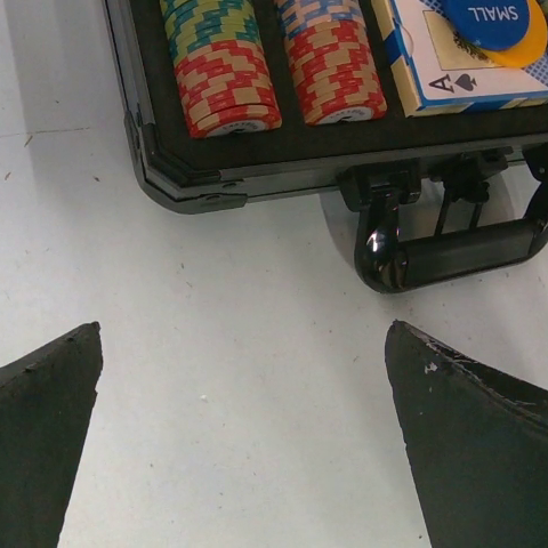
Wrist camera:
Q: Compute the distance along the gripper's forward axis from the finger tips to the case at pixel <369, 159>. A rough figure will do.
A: 10 cm in the pointing direction.
